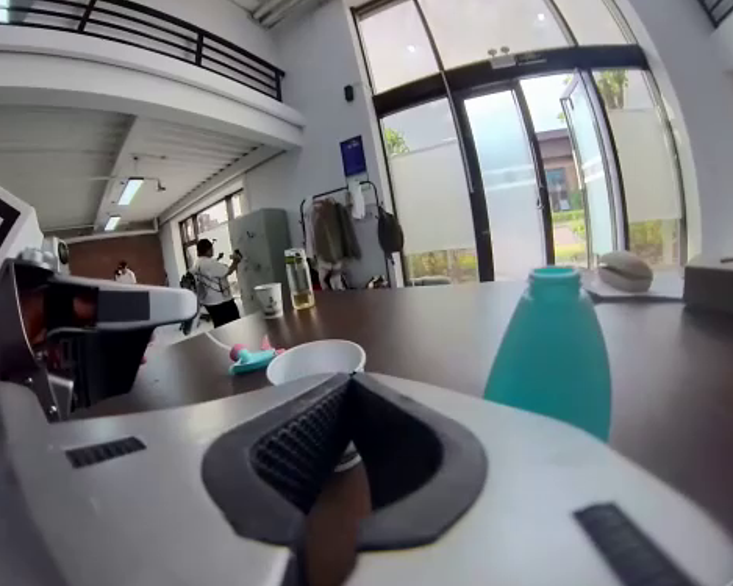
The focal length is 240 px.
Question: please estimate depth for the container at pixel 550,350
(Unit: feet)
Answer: 0.3 ft

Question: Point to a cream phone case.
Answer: Cream phone case not visible

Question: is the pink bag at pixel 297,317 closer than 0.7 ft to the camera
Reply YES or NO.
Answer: Can't see any pink bag

